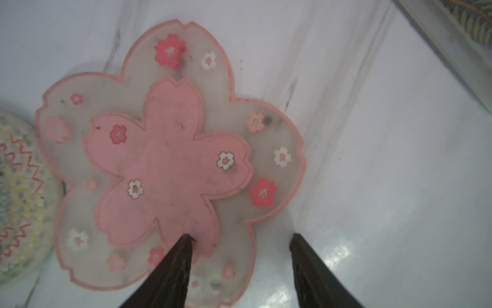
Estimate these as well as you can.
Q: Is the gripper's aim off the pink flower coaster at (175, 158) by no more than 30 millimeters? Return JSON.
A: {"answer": false}
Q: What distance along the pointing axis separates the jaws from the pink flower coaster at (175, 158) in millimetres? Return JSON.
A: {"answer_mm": 27}
